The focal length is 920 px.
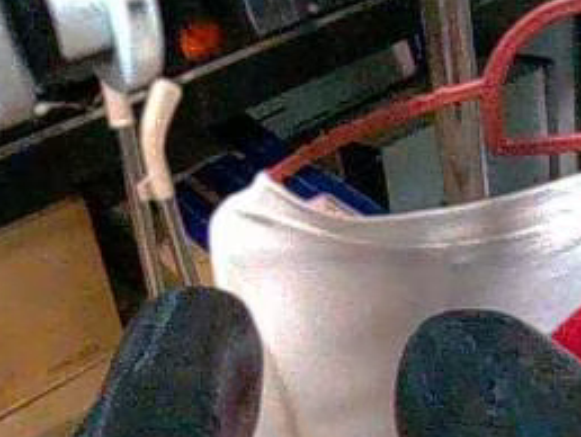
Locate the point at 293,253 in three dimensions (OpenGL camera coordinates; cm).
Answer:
(0.1, -1.5, -38.4)

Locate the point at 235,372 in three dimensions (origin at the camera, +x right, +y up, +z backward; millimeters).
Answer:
(-5, -15, -89)

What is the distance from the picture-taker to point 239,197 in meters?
0.378

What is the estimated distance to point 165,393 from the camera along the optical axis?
76 millimetres

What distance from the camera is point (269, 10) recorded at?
0.756ft

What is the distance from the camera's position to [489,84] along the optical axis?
424mm

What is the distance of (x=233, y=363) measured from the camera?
0.290ft

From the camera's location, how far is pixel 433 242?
0.383 metres

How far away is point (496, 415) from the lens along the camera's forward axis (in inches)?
3.04

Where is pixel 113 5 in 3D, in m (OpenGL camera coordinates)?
(-0.043, 0.051, -0.221)

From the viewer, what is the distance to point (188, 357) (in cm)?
8.3

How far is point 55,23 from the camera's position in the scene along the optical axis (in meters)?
0.219
